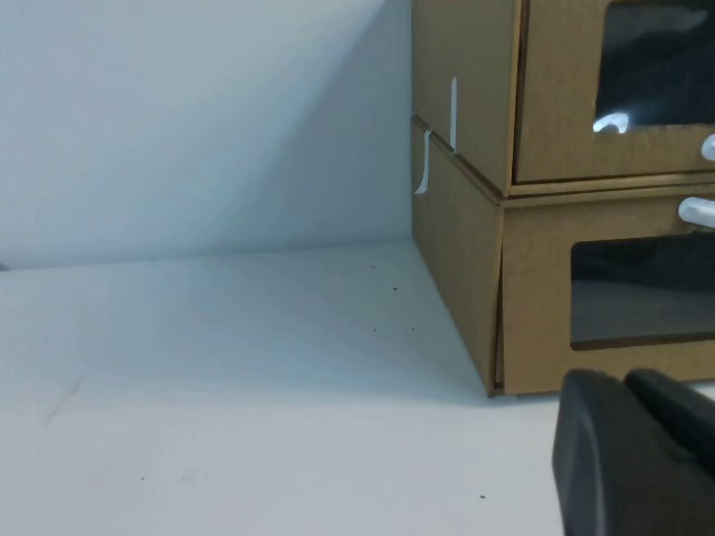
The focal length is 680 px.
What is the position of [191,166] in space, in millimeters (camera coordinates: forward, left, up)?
(757, 187, 120)

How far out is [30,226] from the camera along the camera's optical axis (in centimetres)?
77.3

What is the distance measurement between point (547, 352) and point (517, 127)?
0.503 feet

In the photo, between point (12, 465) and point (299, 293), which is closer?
point (12, 465)

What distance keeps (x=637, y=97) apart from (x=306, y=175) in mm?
425

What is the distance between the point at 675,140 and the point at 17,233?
68.4cm

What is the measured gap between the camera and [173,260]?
0.79 m

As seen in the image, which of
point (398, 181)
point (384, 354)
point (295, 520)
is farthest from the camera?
point (398, 181)

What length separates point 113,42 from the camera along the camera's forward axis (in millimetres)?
701

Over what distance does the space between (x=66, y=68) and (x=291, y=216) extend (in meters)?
0.28

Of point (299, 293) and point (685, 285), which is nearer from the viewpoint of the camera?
point (685, 285)

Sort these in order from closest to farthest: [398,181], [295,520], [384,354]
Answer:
[295,520] < [384,354] < [398,181]

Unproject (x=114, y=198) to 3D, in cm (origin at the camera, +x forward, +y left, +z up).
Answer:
(76.6, 27.5, 8.6)

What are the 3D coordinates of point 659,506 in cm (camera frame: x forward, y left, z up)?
(7.6, -3.3, -2.6)

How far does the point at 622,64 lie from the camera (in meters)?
0.40

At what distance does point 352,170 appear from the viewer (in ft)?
2.53

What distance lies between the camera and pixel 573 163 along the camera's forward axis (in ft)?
1.34

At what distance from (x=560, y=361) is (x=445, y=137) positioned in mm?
218

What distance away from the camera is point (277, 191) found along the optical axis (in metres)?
0.77

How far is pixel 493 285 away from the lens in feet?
1.47

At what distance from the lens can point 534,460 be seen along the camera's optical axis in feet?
1.36

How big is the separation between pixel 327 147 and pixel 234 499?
453 millimetres
